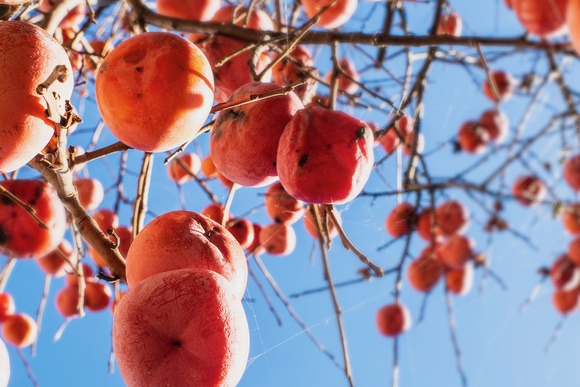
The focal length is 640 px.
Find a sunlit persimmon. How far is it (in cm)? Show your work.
Location: (155, 91)
Endpoints: (121, 140), (188, 41)
Size in the image = √((188 − 121)² + (140 − 41)²) = 120 px
True size ≈ 6.5 cm
Depth = focal length × true size / size in the image = 640 × 6.5 / 120 = 34.7 cm
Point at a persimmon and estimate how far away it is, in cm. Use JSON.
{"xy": [2, 97], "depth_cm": 30.8}
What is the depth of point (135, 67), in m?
0.350
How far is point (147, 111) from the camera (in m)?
0.343
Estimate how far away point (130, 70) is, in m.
0.350
